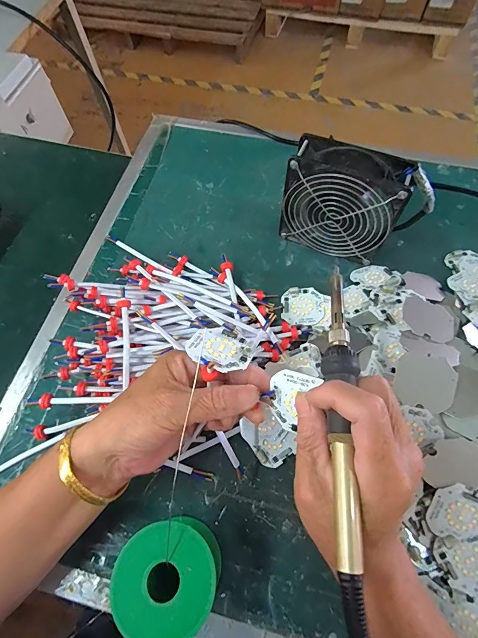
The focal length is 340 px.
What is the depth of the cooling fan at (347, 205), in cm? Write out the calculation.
Edges: (286, 166), (409, 200)
Physical size ≈ 14.1 cm
Apparent size = √((409 − 286)² + (200 − 166)²) = 128 px
Distance from the camera = focal length × physical size ÷ apparent size = 340 × 14.1 ÷ 128 = 37.5 cm
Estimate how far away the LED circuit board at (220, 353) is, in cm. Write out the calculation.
Edges: (190, 338), (251, 362)
Physical size ≈ 4.8 cm
Apparent size = √((251 − 190)² + (362 − 338)²) = 66 px
Distance from the camera = focal length × physical size ÷ apparent size = 340 × 4.8 ÷ 66 = 24.7 cm
